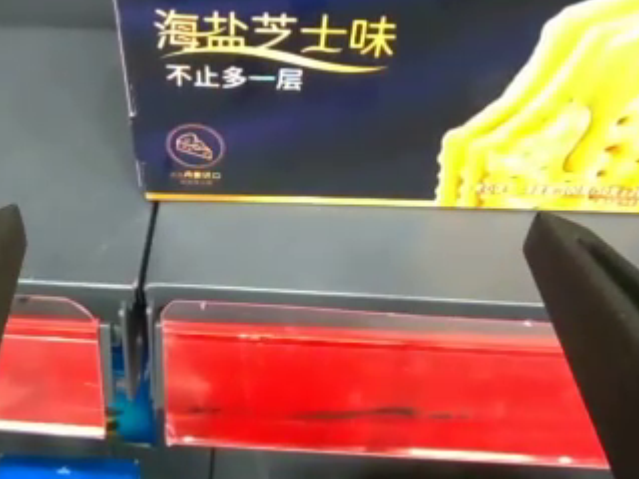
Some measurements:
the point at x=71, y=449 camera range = 16.4 in.
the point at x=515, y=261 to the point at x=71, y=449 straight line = 13.2 in.
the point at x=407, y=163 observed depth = 7.8 in.
